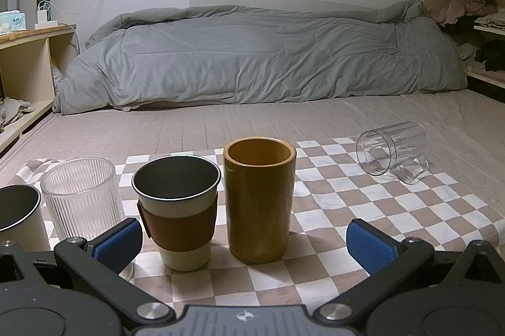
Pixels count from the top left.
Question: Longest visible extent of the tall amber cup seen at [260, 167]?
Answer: 134 millimetres or so.

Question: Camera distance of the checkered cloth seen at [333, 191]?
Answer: It's about 441 millimetres away.

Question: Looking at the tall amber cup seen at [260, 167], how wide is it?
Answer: About 64 millimetres.

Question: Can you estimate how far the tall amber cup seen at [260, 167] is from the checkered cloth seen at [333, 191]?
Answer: approx 213 millimetres

